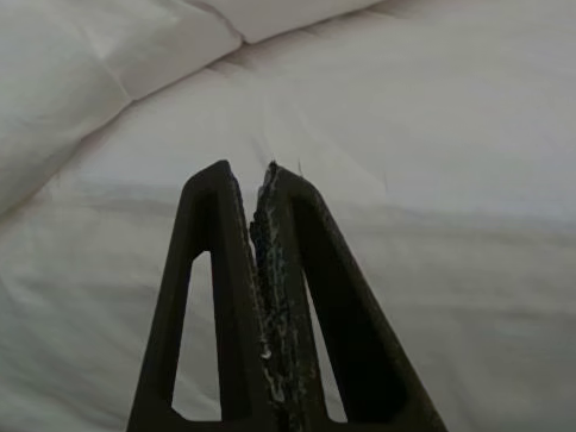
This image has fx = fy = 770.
[request] Estimate the true distance between the spot at <127, 5> and the spot at <281, 31>. Answer in millimeters. No need to be exact. Just the number.
[reply] 151
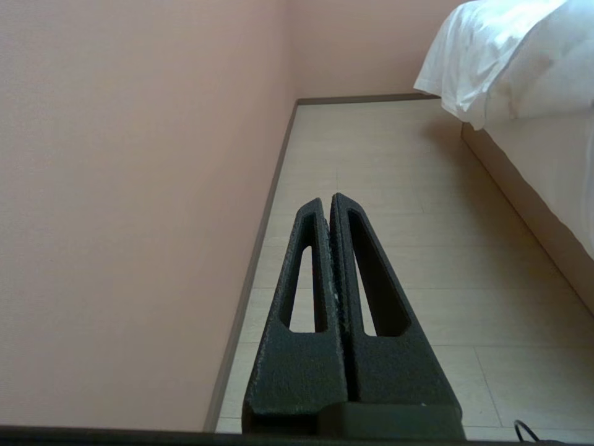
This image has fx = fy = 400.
[request] Estimate the true distance between the spot at <440, 277> and the spot at <483, 394>. Answer in millimeters. No need to be exact. Just the number.
[reply] 386
